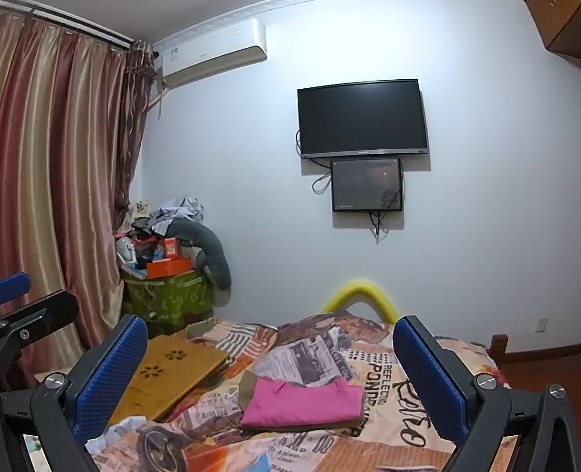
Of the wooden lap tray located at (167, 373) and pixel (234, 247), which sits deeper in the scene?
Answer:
Pixel (234, 247).
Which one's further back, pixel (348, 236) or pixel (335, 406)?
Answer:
Pixel (348, 236).
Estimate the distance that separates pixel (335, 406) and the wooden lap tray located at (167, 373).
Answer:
Roughly 0.57 m.
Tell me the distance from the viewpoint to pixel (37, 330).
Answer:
Roughly 0.10 m.
